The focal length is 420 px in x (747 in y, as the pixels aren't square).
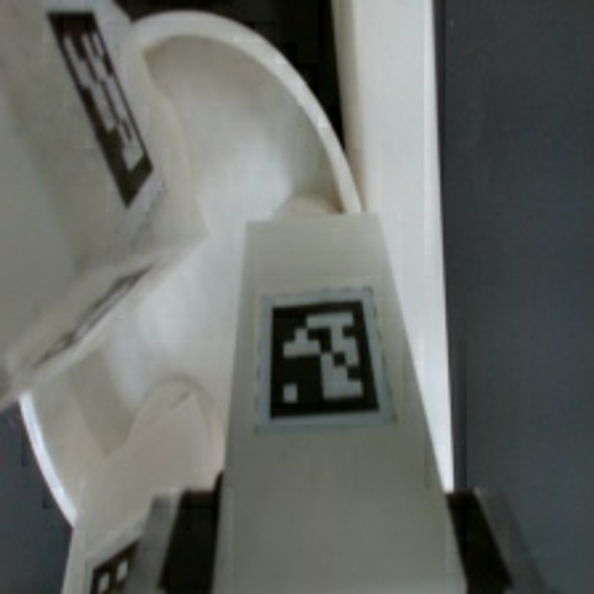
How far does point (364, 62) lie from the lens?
0.11 metres

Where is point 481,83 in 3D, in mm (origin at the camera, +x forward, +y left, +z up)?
(142, -61, 40)

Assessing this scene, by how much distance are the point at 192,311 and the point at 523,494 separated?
14.3 centimetres

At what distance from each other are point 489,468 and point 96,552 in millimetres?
145

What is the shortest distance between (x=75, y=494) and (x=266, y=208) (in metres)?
0.08

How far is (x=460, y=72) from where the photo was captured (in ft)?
0.46

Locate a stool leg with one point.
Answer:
(330, 346)

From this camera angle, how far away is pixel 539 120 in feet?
0.48

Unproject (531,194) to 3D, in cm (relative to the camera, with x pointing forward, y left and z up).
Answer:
(15.2, -8.3, 2.0)

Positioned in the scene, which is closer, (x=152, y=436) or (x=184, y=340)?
(x=152, y=436)

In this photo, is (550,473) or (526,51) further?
(550,473)

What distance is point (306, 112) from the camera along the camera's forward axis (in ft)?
0.37

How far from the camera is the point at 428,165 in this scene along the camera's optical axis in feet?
0.37

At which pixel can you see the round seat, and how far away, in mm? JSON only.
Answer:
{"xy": [200, 293], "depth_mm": 138}

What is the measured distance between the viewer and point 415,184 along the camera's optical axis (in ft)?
0.37

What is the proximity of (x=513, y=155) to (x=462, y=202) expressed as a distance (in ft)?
0.06

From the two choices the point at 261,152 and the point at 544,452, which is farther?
the point at 544,452

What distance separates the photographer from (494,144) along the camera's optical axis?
14.7 centimetres

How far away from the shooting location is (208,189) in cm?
13.2
